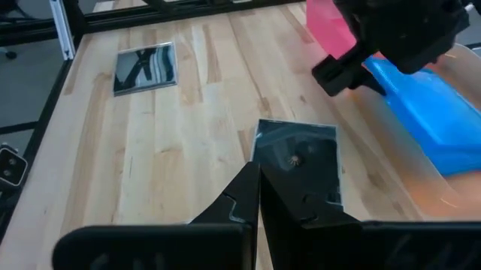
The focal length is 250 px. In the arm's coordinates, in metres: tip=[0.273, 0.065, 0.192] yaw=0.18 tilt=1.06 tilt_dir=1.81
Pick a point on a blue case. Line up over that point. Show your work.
Blue case: at (440, 118)
Where the gripper would land: (269, 269)
Offset right in the image: about 0.238 m
Offset up in the image: about 0.165 m
Image right, in the arm's axes = (cos(yaw), sin(yaw)) = (cos(0.18), sin(0.18)) = (0.984, 0.179)
Image up, in the arm's axes = (-sin(yaw), cos(yaw)) = (-0.179, 0.984)
Move = offset right * image right + offset up * image up = 0.238 * (0.984, 0.179) + 0.165 * (-0.179, 0.984) = (0.205, 0.205) m
Target = tip + move = (0.273, 0.065) + (0.205, 0.205) = (0.478, 0.270) m
Distance to move = sqrt(0.205^2 + 0.205^2) = 0.290 m
Lined up already (within 0.02 m)? 0.290 >= 0.02, so no
